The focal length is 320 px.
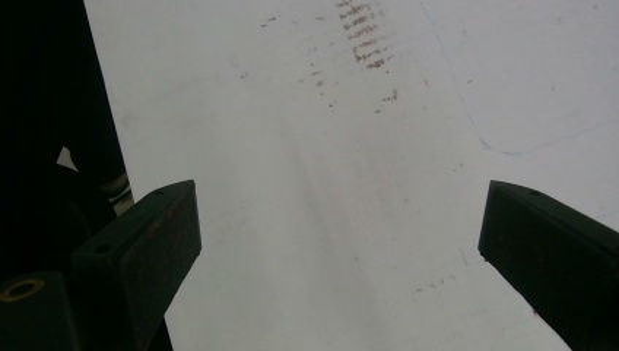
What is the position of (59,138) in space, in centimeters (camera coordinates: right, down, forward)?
(-36.7, -5.4, 46.2)

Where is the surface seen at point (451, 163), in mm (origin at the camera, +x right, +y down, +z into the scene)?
(124, -10, 274)

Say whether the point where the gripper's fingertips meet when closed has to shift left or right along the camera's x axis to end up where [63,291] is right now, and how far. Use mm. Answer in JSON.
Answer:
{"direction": "left", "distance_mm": 52}

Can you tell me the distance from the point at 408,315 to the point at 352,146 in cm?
14.6

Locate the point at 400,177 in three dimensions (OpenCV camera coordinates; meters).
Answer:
(0.079, 0.002, 0.273)

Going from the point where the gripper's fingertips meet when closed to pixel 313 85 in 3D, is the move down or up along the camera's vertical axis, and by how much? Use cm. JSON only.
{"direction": "up", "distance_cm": 8.6}

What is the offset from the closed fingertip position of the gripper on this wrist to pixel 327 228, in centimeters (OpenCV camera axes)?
(0.7, 3.9, 15.5)

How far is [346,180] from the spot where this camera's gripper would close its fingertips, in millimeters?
162

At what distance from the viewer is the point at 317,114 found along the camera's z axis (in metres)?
0.280

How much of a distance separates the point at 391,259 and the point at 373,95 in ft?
0.467

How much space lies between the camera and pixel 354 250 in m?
0.265

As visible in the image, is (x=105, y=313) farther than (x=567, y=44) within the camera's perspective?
No

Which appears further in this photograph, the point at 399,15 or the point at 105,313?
the point at 399,15

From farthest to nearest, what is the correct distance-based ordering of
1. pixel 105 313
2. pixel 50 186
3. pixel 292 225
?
pixel 50 186 → pixel 292 225 → pixel 105 313

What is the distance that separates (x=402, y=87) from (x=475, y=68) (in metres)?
0.070

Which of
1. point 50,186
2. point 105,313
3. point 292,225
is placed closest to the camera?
point 105,313

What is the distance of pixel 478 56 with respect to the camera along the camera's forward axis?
287 mm

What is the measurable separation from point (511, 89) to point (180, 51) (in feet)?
0.989

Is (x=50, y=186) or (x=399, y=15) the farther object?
(x=50, y=186)

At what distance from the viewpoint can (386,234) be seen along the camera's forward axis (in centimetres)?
26.7

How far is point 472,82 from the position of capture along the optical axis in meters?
0.284

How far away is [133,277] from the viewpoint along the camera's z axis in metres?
0.063

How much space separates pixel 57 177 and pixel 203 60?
355mm

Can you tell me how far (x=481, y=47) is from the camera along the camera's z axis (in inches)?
11.36

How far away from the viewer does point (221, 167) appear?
0.899 feet

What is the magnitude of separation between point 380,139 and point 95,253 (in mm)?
245

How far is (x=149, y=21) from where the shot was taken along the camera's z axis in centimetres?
29.2
